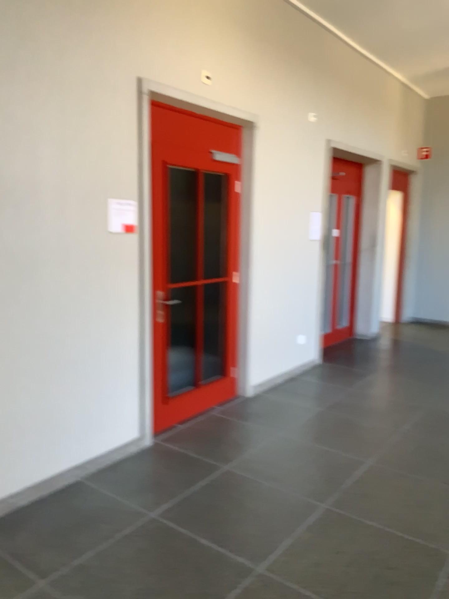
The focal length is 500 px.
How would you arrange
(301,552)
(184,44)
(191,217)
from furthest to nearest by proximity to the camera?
(191,217), (184,44), (301,552)

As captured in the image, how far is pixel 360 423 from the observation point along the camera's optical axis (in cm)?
400

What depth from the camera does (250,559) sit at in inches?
93.9

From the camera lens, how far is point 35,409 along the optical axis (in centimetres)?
283

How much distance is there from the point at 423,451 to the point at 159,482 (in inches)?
71.9

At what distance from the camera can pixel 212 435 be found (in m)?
3.74

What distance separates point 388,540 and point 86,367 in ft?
6.34

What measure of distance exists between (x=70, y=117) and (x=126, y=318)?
1.28 m

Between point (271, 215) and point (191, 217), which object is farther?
point (271, 215)

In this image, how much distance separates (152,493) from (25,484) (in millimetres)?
706

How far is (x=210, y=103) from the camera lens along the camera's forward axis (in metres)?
3.77

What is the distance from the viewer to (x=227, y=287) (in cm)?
452

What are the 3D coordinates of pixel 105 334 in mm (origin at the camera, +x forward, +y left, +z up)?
(3203, 752, -265)

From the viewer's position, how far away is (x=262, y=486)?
3033mm

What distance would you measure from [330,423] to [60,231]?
8.25 feet

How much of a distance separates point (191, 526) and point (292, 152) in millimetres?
3479

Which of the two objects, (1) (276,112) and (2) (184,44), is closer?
(2) (184,44)

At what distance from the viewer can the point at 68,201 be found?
288cm

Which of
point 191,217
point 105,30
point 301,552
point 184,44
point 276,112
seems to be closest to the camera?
point 301,552

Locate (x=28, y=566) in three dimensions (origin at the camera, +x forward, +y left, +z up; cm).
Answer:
(231, 89, -125)

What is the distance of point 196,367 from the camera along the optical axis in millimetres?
4336

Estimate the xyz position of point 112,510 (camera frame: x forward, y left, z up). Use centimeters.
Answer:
(274, 61, -118)
